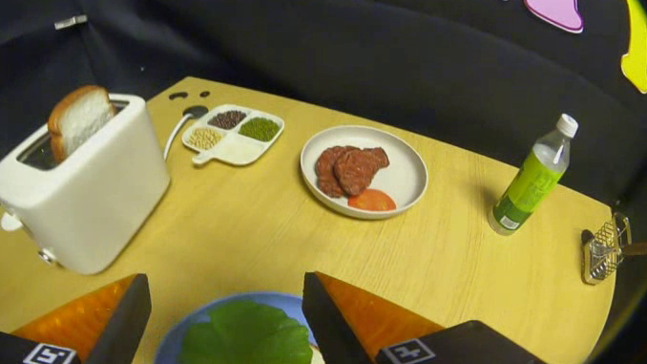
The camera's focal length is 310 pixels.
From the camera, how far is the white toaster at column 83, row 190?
24.4 cm from the camera.
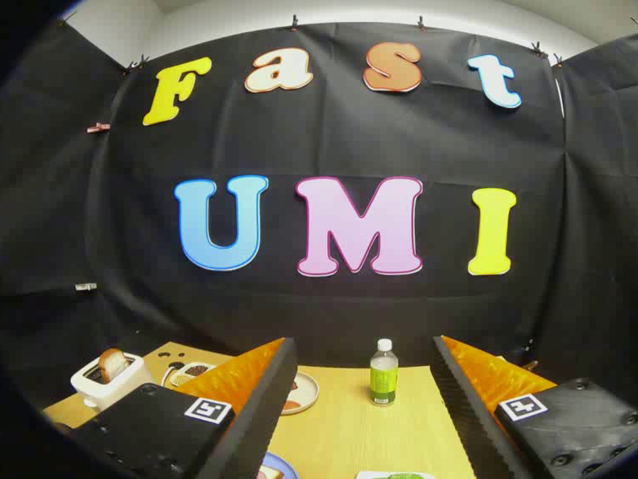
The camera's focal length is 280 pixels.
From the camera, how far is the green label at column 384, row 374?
50.3 cm from the camera.
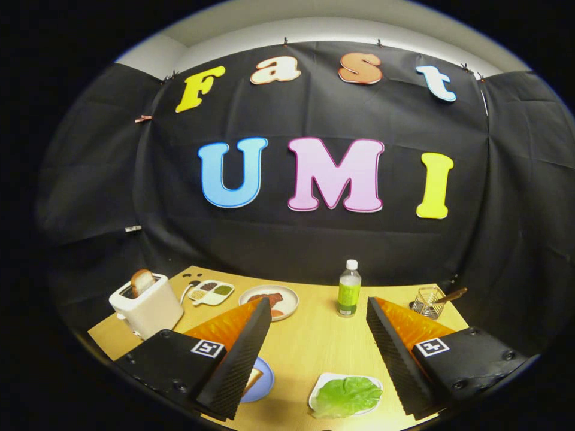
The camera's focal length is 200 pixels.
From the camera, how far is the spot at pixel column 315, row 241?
76.0 cm from the camera.
